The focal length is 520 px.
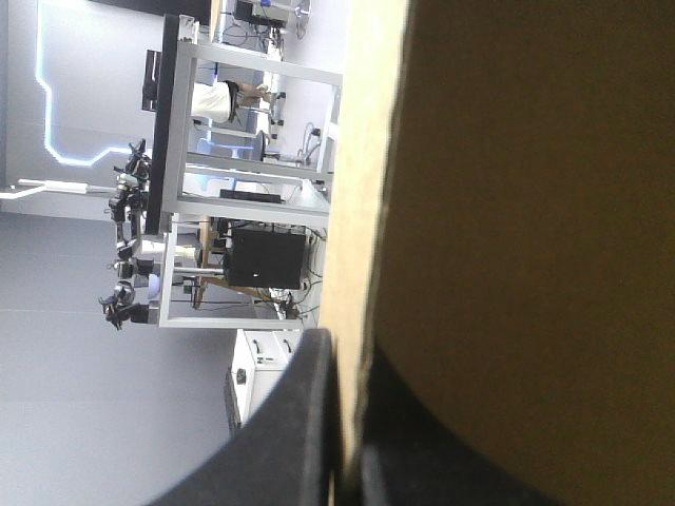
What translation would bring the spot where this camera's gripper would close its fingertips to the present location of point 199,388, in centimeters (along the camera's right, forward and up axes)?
(-72.4, 271.6, -84.3)

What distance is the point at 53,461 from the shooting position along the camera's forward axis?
2.18 m

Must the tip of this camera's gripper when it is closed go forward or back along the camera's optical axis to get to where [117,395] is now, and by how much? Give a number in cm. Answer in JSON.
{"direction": "forward", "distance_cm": 249.0}

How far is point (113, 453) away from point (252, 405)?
640 mm

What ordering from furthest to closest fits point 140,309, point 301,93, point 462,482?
1. point 301,93
2. point 140,309
3. point 462,482

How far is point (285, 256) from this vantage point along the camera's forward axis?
2.89 metres

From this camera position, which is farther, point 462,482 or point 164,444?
point 164,444

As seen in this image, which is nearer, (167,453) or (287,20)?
(167,453)

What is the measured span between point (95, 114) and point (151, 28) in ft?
2.76

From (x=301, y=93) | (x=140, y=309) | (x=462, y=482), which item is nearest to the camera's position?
(x=462, y=482)

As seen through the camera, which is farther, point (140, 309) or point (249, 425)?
point (140, 309)

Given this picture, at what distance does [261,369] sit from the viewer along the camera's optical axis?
2286 mm

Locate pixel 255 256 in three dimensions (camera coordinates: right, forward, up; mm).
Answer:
(-423, 2834, -162)

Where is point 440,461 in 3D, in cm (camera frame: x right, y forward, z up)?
(1.4, 6.7, -3.0)

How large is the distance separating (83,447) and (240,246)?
115.0 cm

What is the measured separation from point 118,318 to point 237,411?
689 mm

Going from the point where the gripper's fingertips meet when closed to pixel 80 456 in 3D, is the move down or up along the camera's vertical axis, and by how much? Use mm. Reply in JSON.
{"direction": "down", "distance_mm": 945}

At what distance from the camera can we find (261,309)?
3657mm

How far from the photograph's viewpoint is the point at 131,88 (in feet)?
14.29

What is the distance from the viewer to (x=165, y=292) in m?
2.27

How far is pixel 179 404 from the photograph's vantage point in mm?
2684

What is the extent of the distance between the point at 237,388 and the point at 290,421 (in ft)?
8.33

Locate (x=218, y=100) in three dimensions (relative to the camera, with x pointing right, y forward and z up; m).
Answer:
(-0.953, 4.349, 1.054)

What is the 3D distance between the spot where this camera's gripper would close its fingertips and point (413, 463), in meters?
0.05

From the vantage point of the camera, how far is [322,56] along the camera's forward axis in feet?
11.49

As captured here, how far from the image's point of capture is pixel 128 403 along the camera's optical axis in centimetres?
258.7

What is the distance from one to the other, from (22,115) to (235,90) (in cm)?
164.8
